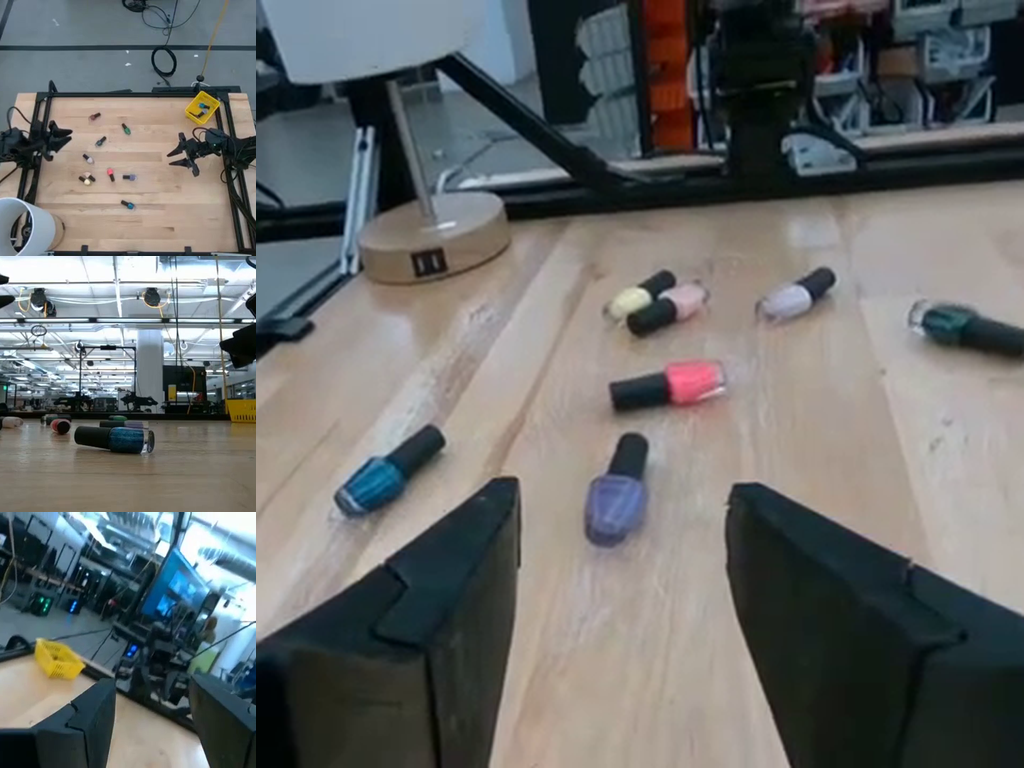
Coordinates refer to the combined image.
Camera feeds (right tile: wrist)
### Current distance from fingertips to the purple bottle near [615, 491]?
19.2 cm

